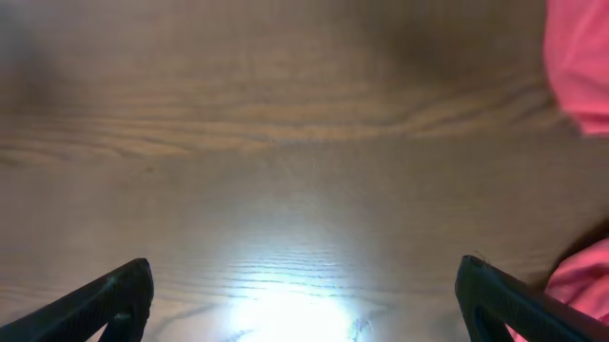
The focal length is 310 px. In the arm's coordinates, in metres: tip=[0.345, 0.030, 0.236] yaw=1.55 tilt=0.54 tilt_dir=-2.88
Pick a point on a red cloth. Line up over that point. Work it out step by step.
Red cloth: pixel (580, 57)
Going straight down, the gripper lands at: (339, 221)
Error right in the image ≈ 0.238 m
Error up in the image ≈ 0.165 m
Image right, in the arm's axes = (cos(yaw), sin(yaw)) = (cos(1.55), sin(1.55)) = (0.021, 1.000)
Image up, in the arm's axes = (-sin(yaw), cos(yaw)) = (-1.000, 0.021)
Move = error right · image right + error up · image up = 0.238 · (0.021, 1.000) + 0.165 · (-1.000, 0.021) = (-0.160, 0.241) m
New position = tip + move = (0.345, 0.030) + (-0.160, 0.241) = (0.185, 0.271) m
Length of the move = √((-0.160)² + 0.241²) = 0.289 m
Lined up before moving (within 0.02 m)? 0.289 ≥ 0.02, so no
